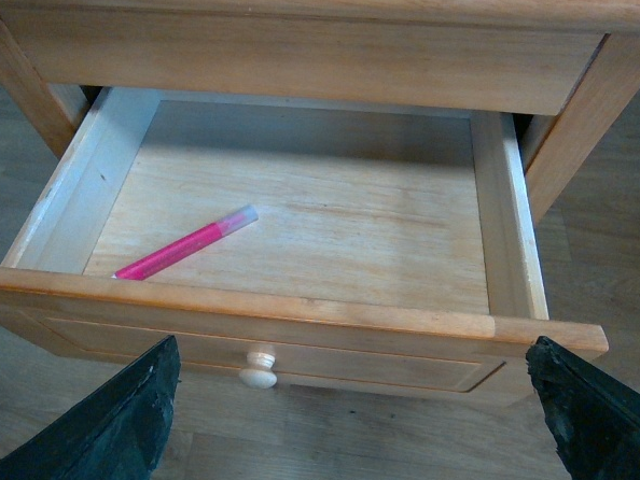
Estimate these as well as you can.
Give an estimate of the distance between the open honey-coloured drawer located at [290, 310] and the slim pink marker located at [188, 242]. Give it in cm.

17

Give an estimate of the distance between the spot at [561, 111] and the spot at [475, 174]. Give it in cm.

11

Give an estimate of the distance between the spot at [610, 28] and the spot at [227, 157]. Give it in cm.

31

